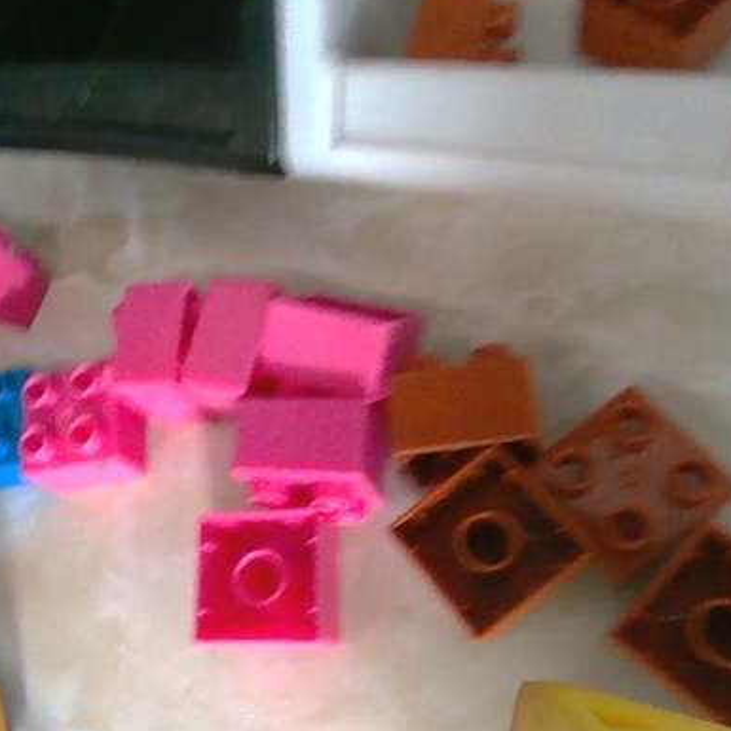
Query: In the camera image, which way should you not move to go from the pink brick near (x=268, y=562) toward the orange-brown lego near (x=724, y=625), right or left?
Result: Left.
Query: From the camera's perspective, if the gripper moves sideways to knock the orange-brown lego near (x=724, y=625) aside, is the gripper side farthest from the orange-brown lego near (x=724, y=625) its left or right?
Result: Left.
